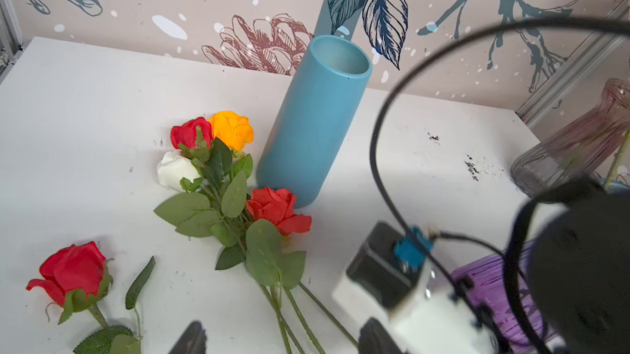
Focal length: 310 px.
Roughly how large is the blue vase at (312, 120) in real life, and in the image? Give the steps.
Physical size: about 18.6 cm
Edge pixels: (284, 187), (347, 40)
Size in pixels = sqrt((347 - 284)^2 + (187 - 40)^2) = 160 px
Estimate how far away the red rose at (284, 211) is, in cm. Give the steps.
Physical size: about 8.2 cm
Edge pixels: (252, 194), (311, 225)
Size in pixels = sqrt((311 - 252)^2 + (225 - 194)^2) = 67 px
Distance = focal length * physical size / size in pixels = 310 * 8.2 / 67 = 37.9 cm
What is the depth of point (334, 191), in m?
0.498
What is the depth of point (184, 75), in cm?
58.3
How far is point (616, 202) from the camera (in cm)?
10.6
